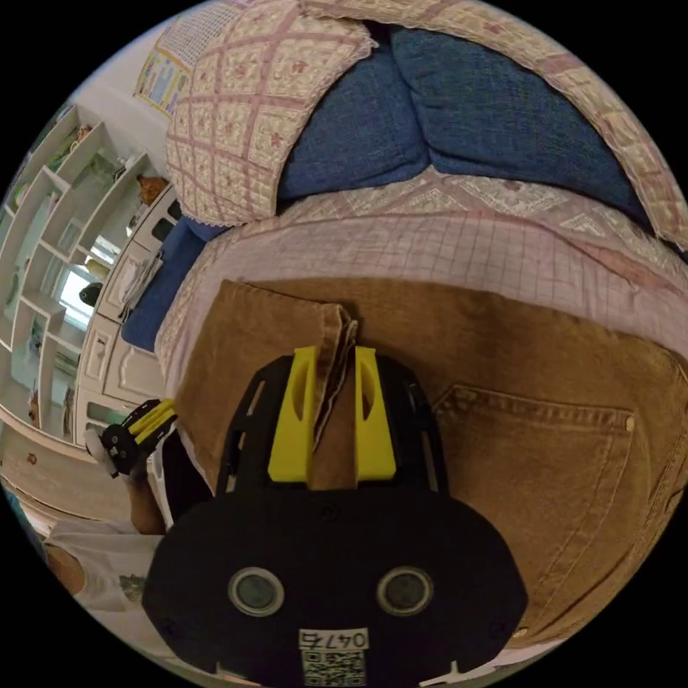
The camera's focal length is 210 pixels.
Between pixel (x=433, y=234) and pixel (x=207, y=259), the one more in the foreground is pixel (x=433, y=234).
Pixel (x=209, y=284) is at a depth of 56 centimetres.
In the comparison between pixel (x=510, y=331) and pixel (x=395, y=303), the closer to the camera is pixel (x=510, y=331).
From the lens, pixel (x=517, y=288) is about 17 centimetres away.
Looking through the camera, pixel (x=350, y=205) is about 36 centimetres away.
